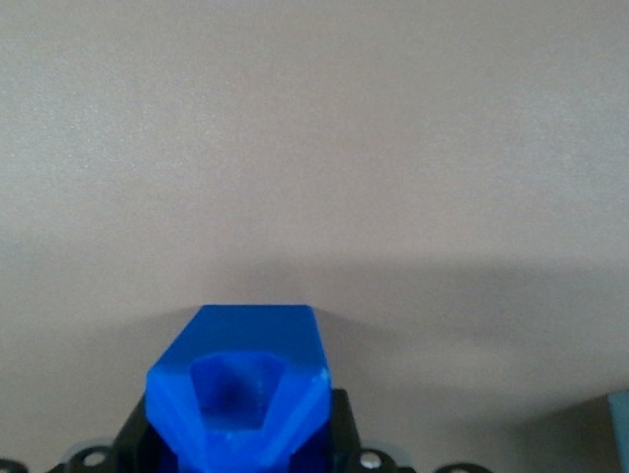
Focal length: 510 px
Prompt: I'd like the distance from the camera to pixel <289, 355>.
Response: 13.6 centimeters

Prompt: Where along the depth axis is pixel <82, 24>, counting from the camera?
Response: 18.8 centimeters

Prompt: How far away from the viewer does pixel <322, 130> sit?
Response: 19.7 centimeters

